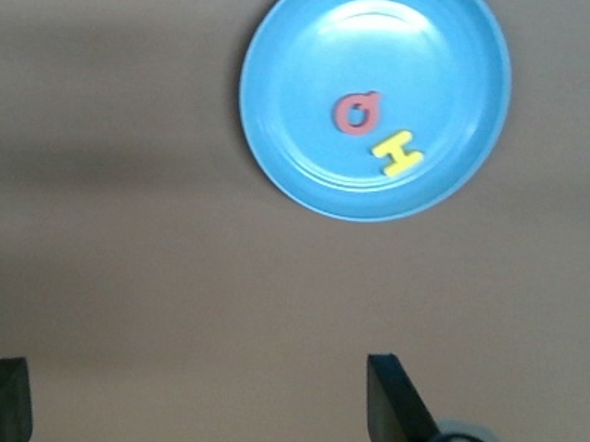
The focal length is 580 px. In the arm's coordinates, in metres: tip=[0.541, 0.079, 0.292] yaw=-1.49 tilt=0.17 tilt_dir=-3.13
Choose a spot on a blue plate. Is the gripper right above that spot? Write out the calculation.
Blue plate: at (377, 71)
Where the gripper would land: (223, 124)
Offset right in the image ≈ 0.117 m
Offset up in the image ≈ 0.041 m
Image right, in the arm's axes = (cos(yaw), sin(yaw)) = (cos(-1.49), sin(-1.49)) = (0.081, -0.997)
Image up, in the arm's axes = (-sin(yaw), cos(yaw)) = (0.997, 0.081)
Move = offset right · image right + offset up · image up = 0.117 · (0.081, -0.997) + 0.041 · (0.997, 0.081) = (0.050, -0.113) m
New position = tip + move = (0.541, 0.079) + (0.050, -0.113) = (0.591, -0.034) m
Distance to move = √(0.050² + (-0.113)²) = 0.124 m
Lined up (within 0.02 m)? 0.124 ≥ 0.02, so no
